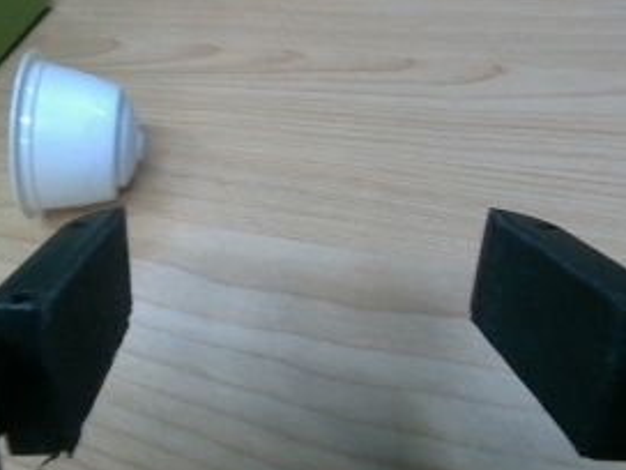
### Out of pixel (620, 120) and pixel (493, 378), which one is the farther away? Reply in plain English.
The more distant is pixel (620, 120).

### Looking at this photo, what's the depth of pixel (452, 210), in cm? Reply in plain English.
The camera is 16.2 cm from pixel (452, 210).

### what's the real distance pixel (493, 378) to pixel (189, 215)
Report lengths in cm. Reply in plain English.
10.0 cm or so.

